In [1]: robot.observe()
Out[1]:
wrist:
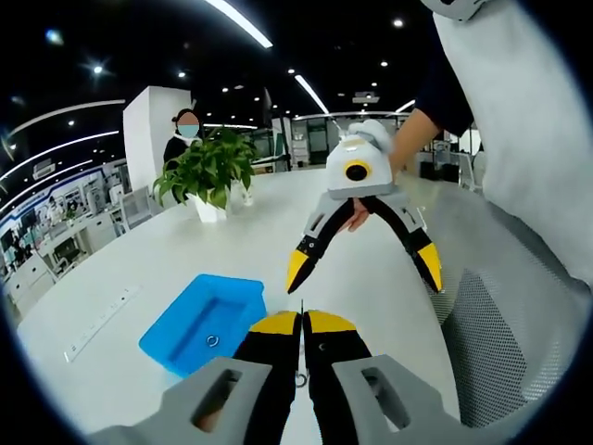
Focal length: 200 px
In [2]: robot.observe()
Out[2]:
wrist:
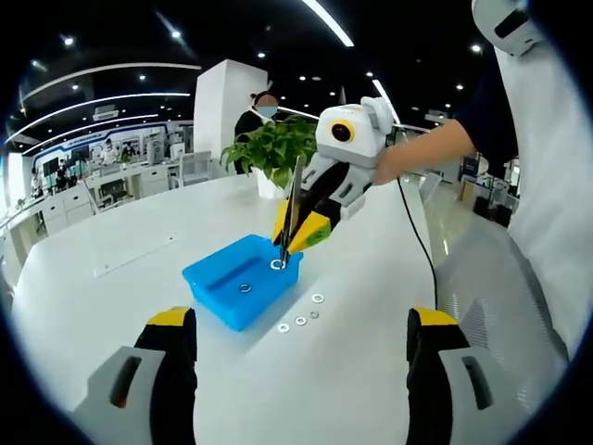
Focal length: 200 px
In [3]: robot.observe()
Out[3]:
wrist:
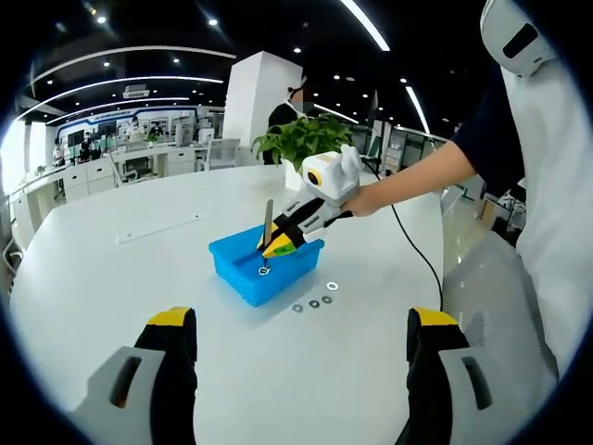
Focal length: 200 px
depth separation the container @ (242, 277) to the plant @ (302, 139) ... 1.3ft
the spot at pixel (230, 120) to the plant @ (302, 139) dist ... 11.0ft
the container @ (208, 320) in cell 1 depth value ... 0.8ft
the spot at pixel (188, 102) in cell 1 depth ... 9.0ft
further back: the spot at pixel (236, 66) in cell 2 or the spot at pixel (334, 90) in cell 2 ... the spot at pixel (334, 90) in cell 2
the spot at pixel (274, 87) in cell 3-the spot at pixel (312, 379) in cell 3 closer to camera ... the spot at pixel (312, 379) in cell 3
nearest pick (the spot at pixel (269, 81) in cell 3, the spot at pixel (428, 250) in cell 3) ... the spot at pixel (428, 250) in cell 3
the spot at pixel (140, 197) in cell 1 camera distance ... 6.1ft
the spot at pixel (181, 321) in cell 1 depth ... 0.7ft
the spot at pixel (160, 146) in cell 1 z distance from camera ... 7.7ft
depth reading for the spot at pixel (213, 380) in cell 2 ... 0.5ft
